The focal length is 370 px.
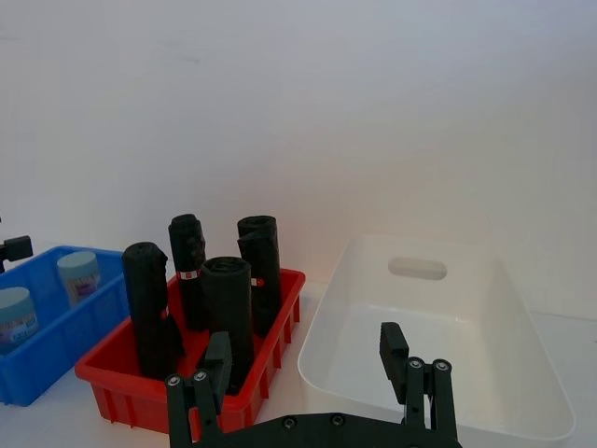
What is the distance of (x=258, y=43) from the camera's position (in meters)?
0.51

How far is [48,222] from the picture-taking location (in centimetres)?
75.0

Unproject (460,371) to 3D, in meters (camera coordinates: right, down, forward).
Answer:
(0.189, 0.171, 0.422)

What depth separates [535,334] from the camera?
318 millimetres

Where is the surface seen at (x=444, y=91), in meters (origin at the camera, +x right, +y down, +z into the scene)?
(0.187, -0.170, 0.464)

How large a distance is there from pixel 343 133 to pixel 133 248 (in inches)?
12.39

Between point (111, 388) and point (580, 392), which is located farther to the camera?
point (580, 392)

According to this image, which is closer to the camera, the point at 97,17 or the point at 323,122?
the point at 323,122

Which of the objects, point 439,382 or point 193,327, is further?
point 193,327

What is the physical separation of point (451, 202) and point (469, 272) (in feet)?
0.33

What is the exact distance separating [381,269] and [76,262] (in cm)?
43.2

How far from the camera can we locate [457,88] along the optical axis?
459 mm

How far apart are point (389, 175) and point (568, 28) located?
25.5 cm

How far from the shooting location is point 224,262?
34.9 cm

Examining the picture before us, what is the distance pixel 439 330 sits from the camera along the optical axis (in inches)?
19.29

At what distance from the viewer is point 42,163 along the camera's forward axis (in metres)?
0.69

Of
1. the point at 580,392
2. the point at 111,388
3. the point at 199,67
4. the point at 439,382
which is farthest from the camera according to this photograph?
the point at 199,67

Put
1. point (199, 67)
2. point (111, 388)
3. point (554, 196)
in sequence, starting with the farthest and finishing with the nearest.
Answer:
point (199, 67) > point (554, 196) > point (111, 388)

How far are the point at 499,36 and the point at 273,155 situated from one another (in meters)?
0.33

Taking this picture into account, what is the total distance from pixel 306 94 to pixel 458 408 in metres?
0.43

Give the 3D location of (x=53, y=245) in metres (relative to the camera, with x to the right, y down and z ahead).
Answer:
(-0.504, 0.044, 0.754)

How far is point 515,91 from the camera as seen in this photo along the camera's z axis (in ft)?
1.45

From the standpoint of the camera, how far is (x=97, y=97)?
1.999 ft
